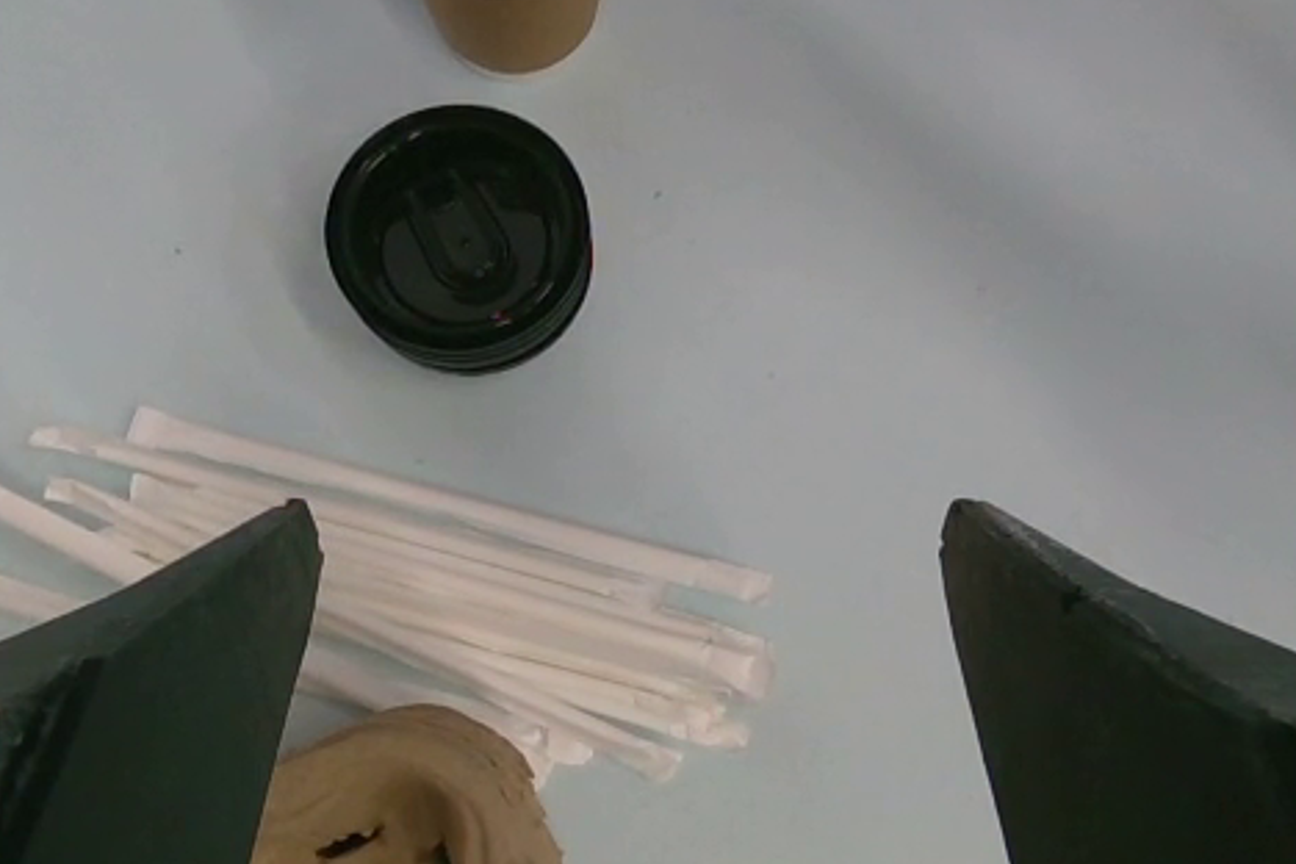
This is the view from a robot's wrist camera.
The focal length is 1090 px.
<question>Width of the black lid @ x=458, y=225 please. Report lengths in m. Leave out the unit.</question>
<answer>0.089</answer>
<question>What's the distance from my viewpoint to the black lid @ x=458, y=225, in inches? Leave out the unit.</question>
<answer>15.2</answer>
